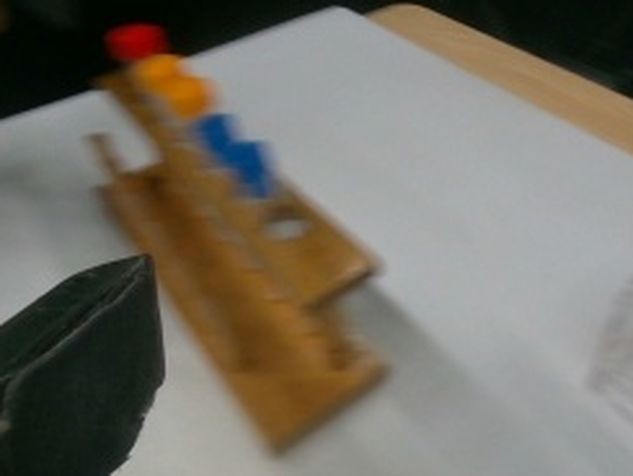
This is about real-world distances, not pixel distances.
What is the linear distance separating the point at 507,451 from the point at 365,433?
0.214 ft

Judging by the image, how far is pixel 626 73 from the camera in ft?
5.00

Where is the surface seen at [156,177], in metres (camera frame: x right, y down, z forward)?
(-0.109, -0.042, 0.403)

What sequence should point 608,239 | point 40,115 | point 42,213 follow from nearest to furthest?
point 608,239, point 42,213, point 40,115

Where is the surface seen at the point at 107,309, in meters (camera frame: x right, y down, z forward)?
(-0.027, 0.009, 0.076)

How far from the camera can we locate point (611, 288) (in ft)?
0.98

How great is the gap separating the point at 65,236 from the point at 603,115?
1.407 ft

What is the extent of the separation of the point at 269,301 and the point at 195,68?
0.33m

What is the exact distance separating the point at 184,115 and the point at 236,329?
0.11 meters

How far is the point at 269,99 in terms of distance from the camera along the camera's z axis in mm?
496

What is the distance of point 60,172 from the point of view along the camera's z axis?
1.489 ft

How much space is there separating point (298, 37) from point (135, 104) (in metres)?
0.29

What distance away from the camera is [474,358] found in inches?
11.07

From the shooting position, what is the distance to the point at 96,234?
39.3 centimetres

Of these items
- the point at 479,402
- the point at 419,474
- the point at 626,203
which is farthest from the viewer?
the point at 626,203

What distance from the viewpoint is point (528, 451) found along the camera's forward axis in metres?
0.24

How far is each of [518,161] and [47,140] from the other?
0.38 metres

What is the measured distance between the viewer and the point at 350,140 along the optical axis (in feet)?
1.43

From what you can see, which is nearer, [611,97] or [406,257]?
[406,257]

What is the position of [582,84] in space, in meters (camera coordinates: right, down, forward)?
(0.246, -0.142, 0.497)

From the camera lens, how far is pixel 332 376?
26.9 cm

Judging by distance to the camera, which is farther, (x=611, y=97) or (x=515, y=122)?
(x=611, y=97)

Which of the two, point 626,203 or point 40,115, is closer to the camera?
point 626,203
